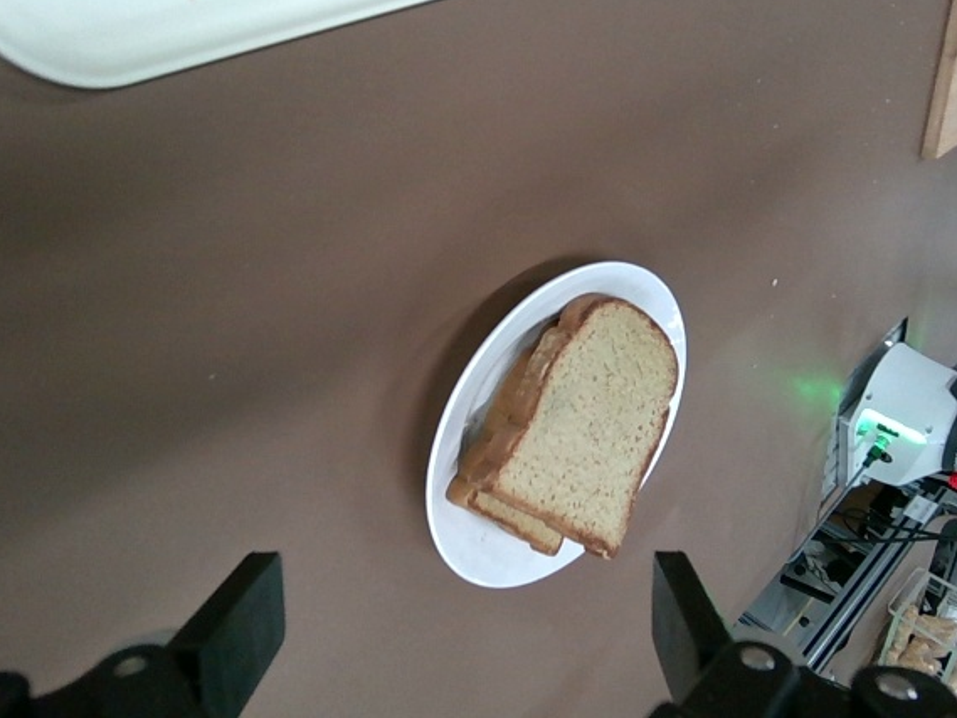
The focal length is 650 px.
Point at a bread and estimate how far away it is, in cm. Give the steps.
Pixel: (565, 461)
Edge pixels: (535, 518), (642, 312)
Apparent size = sqrt((642 - 535)^2 + (518 - 312)^2) = 232 px
Actual size: about 13.8 cm
Depth = focal length * actual size / apparent size = 650 * 13.8 / 232 = 38.7 cm
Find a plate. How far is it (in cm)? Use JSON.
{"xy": [488, 557], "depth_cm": 41.0}
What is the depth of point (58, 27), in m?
0.209
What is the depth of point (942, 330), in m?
1.029
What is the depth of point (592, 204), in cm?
40.2
